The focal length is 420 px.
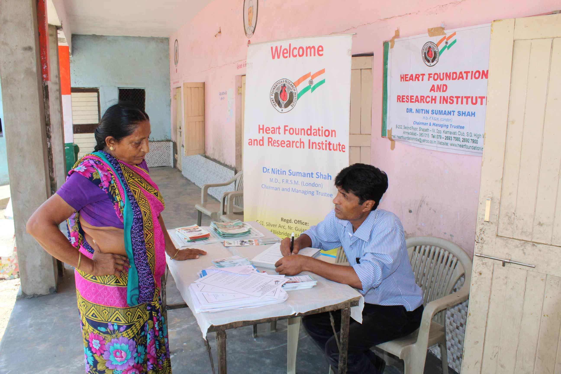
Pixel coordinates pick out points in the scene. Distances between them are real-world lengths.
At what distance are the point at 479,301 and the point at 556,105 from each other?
3.27 ft

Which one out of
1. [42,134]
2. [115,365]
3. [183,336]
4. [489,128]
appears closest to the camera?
[115,365]

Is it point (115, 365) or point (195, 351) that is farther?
point (195, 351)

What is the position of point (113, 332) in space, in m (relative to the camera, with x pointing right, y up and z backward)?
(-0.67, -0.59, -1.71)

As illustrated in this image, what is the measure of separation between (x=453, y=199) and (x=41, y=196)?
3276mm

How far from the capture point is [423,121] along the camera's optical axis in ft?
9.25

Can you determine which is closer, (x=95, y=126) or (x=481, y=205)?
(x=481, y=205)

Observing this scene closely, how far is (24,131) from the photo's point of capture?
3500 mm

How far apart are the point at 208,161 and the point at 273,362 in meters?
5.86

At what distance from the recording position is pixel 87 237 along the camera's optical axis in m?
1.72

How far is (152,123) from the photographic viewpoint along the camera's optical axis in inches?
455

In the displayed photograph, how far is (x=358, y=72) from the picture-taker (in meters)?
3.41

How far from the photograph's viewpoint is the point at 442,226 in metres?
2.82

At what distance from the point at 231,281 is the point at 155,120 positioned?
10567 millimetres

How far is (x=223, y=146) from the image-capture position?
7.39m

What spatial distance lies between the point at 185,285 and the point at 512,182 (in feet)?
5.18

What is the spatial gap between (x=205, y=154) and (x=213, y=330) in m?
7.36

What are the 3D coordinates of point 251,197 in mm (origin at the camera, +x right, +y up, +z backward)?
(-245, -90, -3621)

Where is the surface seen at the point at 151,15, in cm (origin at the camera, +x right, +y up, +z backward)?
(-263, 350, -867)

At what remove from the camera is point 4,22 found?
3.37 m

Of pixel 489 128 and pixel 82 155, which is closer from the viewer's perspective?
pixel 489 128

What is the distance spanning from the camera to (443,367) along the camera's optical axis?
2258 mm

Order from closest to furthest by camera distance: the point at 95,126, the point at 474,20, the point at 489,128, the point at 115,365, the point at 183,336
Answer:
the point at 115,365
the point at 489,128
the point at 474,20
the point at 183,336
the point at 95,126
